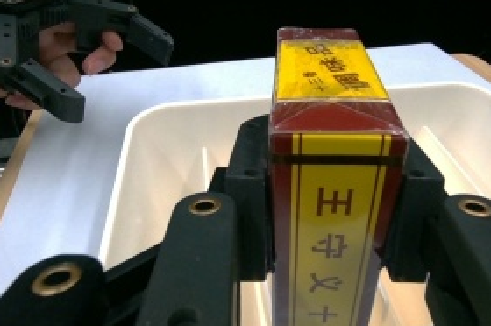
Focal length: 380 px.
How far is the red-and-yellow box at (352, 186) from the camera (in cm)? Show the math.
Real span ~ 2.6 cm
Endpoints: (272, 186), (398, 186)
Span in pixels = 398 - 272 = 126 px
Depth = focal length * real span / span in pixels = 380 * 2.6 / 126 = 7.8 cm
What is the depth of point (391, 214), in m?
0.08
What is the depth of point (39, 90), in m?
0.22
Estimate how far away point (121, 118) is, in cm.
37.0
